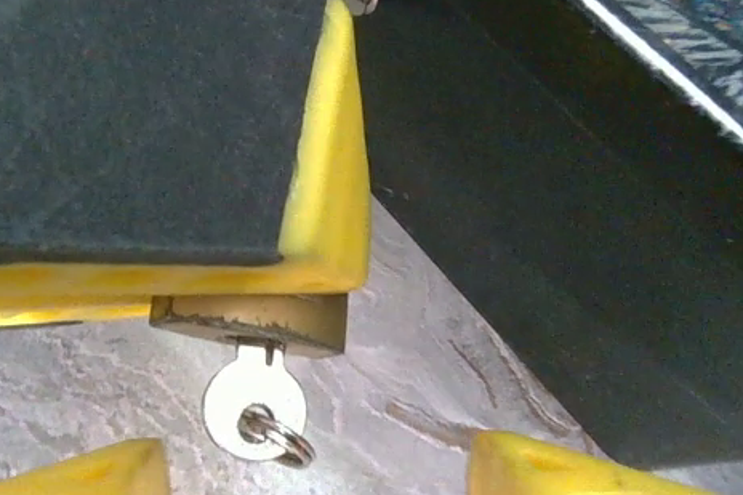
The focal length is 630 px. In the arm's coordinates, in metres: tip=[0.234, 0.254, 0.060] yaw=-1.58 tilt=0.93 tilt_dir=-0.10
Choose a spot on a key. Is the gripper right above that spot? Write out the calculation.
Key: at (255, 404)
Where the gripper would land: (297, 493)
Error right in the picture: about -0.010 m
Error up in the picture: about 0.008 m
Picture right, in the arm's axes = (cos(yaw), sin(yaw)) = (cos(-1.58), sin(-1.58)) = (-0.009, -1.000)
Picture up, in the arm's axes = (-sin(yaw), cos(yaw)) = (1.000, -0.009)
Move = error right * picture right + error up * picture up = -0.010 * (-0.009, -1.000) + 0.008 * (1.000, -0.009) = (0.008, 0.010) m
Goal = tip + move = (0.234, 0.254) + (0.008, 0.010) = (0.242, 0.264) m
Distance to move = sqrt(0.008^2 + 0.010^2) = 0.013 m
Lined up (within 0.02 m)? 0.013 < 0.02, so yes
